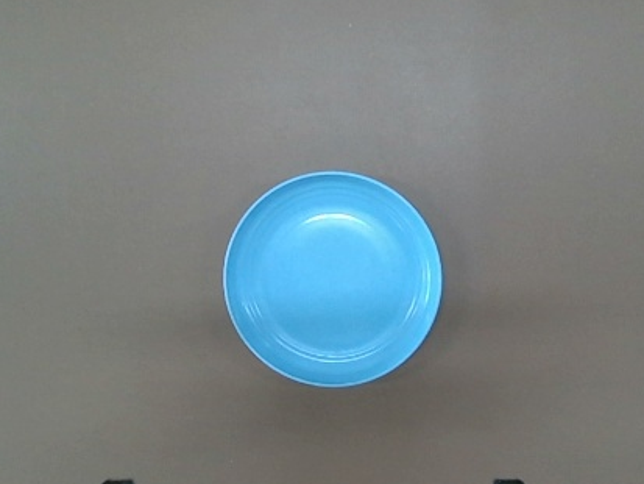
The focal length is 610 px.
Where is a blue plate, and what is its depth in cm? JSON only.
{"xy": [334, 272], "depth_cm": 56.3}
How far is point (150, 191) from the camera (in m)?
0.563
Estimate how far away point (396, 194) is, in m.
0.533
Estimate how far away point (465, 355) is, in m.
0.578
